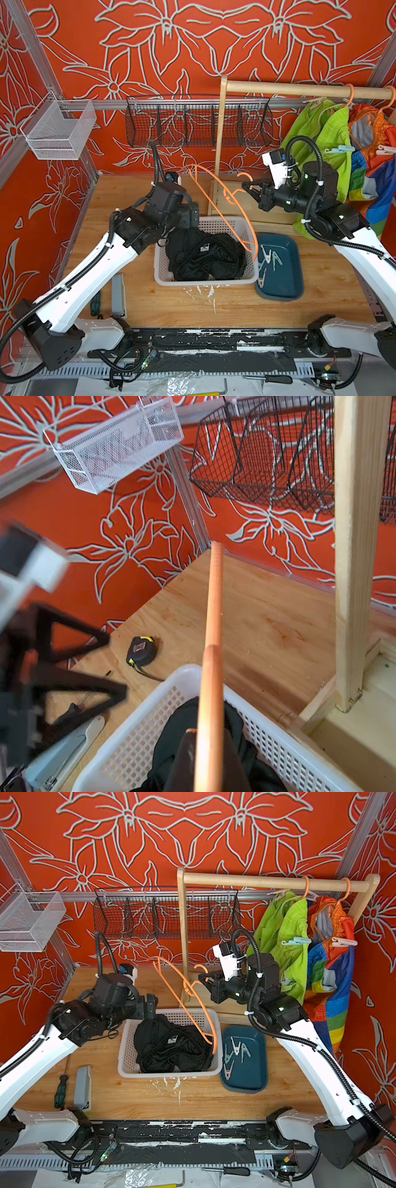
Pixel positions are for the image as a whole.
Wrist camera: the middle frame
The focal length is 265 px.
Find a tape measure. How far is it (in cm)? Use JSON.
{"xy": [141, 648], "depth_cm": 66.2}
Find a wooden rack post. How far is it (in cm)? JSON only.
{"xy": [357, 527], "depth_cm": 23.6}
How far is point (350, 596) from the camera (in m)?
0.283
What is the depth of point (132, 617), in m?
0.812
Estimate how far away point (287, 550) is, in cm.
70.5
